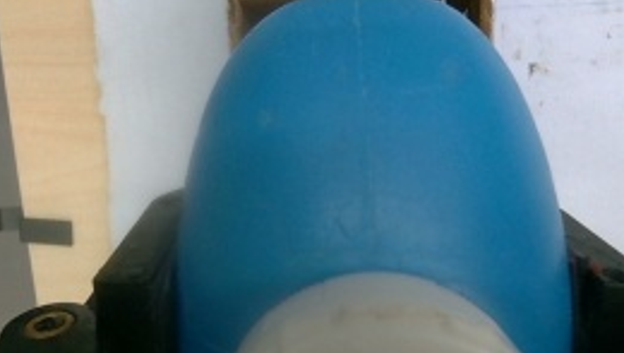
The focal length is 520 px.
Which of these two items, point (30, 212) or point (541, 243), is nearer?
point (541, 243)

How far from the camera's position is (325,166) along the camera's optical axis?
0.073m

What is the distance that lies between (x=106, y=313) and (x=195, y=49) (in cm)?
32.6

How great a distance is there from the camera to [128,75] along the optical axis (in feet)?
1.253

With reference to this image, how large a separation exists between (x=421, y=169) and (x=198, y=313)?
1.51 inches

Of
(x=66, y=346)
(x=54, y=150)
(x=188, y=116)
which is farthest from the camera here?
(x=54, y=150)

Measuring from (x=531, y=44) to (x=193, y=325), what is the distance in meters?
0.345

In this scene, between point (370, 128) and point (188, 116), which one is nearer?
point (370, 128)

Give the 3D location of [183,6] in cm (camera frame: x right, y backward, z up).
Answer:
(-9.1, -37.0, 12.1)

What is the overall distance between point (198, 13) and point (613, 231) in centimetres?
33.3

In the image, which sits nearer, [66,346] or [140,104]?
[66,346]

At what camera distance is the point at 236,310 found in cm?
7.2

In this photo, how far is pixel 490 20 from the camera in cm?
20.0

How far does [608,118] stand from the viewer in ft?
1.188

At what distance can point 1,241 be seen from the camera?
117.2 cm

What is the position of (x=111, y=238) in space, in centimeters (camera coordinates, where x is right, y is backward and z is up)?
(-15.9, -40.7, -5.0)

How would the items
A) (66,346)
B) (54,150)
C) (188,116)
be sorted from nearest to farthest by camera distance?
(66,346), (188,116), (54,150)

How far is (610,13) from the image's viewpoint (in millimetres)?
352

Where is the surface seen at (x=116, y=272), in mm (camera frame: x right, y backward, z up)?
(-28, -74, -14)

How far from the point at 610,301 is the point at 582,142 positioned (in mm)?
327

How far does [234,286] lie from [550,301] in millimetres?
46

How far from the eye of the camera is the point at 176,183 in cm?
39.3

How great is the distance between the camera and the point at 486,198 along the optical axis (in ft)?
0.242
